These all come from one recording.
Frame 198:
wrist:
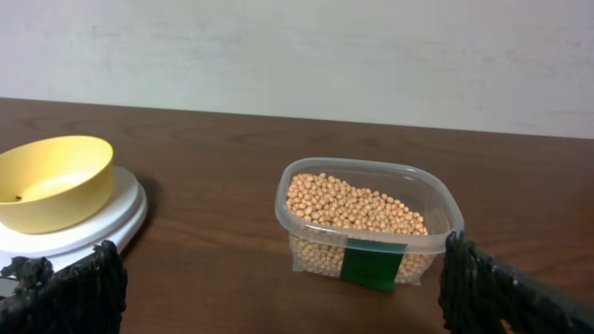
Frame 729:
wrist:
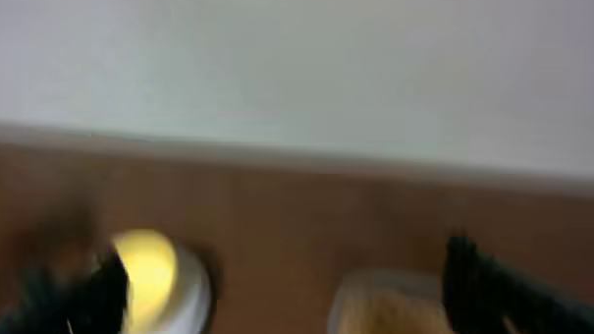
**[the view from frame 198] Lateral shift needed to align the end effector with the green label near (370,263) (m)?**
0.076 to the right

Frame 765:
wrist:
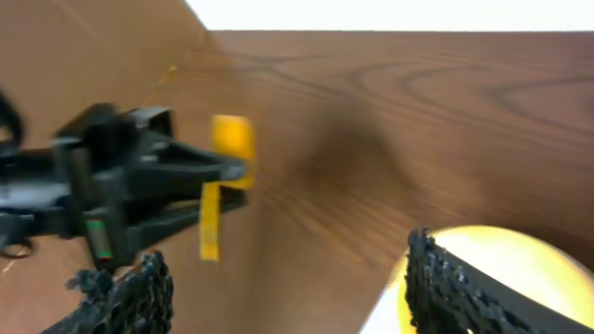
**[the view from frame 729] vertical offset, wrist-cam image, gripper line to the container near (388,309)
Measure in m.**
0.195 down

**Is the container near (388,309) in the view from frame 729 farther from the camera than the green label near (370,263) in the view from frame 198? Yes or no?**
Yes

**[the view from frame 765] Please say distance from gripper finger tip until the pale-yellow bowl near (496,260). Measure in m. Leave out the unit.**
0.204

